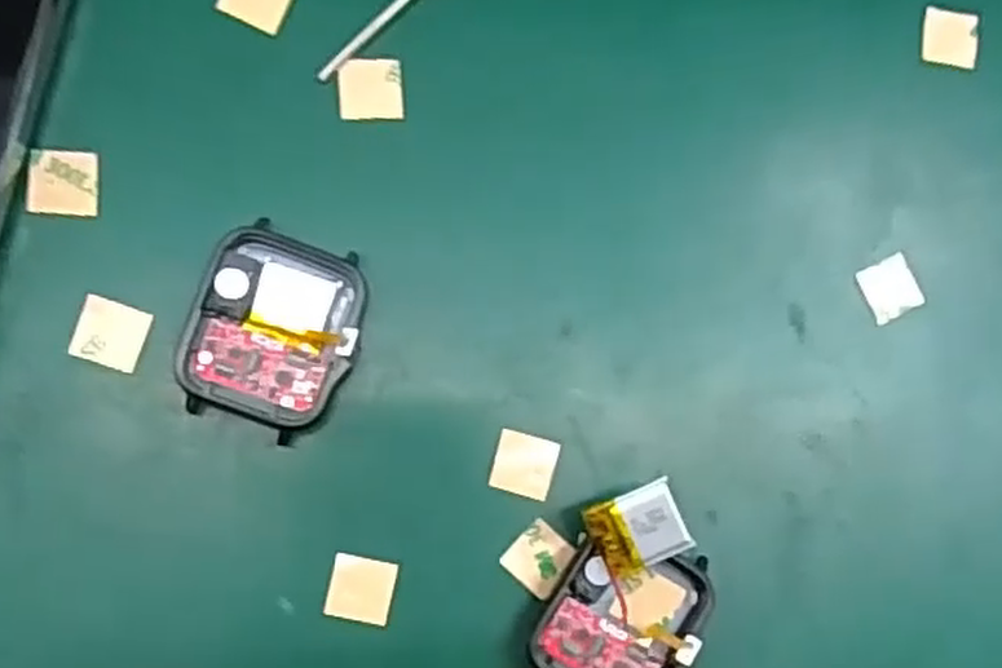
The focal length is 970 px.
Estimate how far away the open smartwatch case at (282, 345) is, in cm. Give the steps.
Edge pixels: (262, 217), (190, 413)
Actual size: about 5.0 cm
Size in pixels = sqrt((262 - 190)^2 + (413 - 217)^2) = 209 px
Depth = focal length * actual size / size in pixels = 970 * 5.0 / 209 = 23.2 cm
